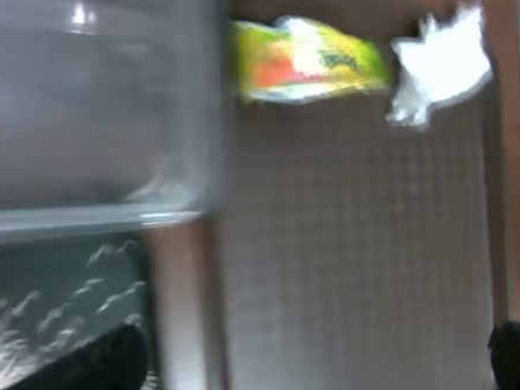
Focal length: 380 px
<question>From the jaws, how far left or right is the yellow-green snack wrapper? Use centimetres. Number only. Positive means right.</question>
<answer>-0.9</answer>
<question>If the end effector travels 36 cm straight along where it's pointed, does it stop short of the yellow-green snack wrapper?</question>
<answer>no</answer>
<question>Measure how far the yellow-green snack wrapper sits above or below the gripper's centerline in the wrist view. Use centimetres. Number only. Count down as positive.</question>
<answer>-4.5</answer>
